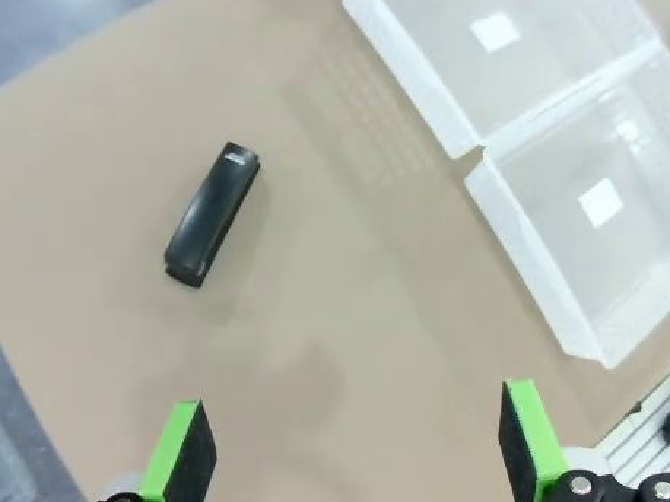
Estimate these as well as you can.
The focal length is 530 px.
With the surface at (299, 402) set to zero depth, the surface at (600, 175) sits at 8 cm.
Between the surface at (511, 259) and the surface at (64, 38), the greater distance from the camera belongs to the surface at (64, 38).
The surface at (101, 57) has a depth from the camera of 44 cm.
